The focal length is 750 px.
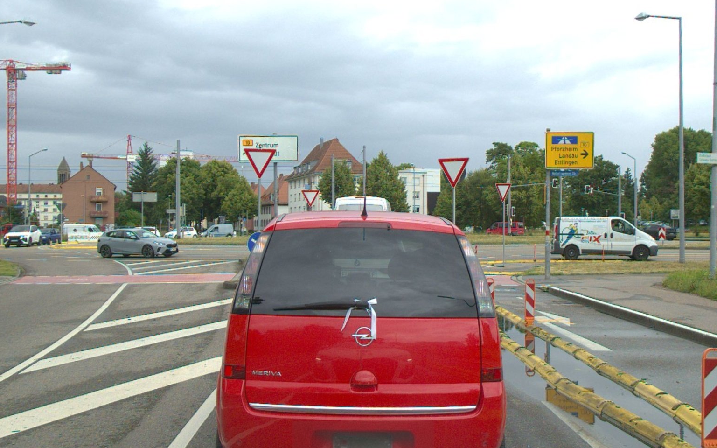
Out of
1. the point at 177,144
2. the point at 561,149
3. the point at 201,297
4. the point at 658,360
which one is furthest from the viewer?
the point at 177,144

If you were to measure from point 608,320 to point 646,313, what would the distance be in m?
0.67

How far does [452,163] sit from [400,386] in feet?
51.4

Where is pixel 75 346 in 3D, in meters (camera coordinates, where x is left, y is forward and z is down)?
(3.82, 10.23, 1.57)

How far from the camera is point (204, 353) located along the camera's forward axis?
922 cm

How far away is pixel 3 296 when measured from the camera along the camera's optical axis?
18858 millimetres

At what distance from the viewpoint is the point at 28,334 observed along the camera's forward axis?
11565mm

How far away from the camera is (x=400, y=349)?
3.87 metres

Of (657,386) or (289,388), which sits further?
(657,386)

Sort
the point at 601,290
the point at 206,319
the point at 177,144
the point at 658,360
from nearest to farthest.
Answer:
the point at 658,360 < the point at 206,319 < the point at 601,290 < the point at 177,144

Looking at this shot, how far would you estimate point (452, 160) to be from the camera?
19211 millimetres

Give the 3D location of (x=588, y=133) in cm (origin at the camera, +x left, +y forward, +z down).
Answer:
(-714, 2326, -268)

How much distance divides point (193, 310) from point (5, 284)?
11.7 meters

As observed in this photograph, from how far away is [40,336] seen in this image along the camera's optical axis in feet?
37.1

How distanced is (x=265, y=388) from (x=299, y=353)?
0.25 m

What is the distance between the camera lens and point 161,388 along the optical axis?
7.26m

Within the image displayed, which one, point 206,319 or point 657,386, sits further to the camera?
point 206,319

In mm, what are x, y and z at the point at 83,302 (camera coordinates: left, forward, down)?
(6008, 16558, 1635)

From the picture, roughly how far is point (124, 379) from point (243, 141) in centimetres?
1589

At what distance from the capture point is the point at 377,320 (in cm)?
392

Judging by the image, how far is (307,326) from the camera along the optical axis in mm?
3918

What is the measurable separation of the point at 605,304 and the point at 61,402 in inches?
444

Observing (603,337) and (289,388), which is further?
(603,337)
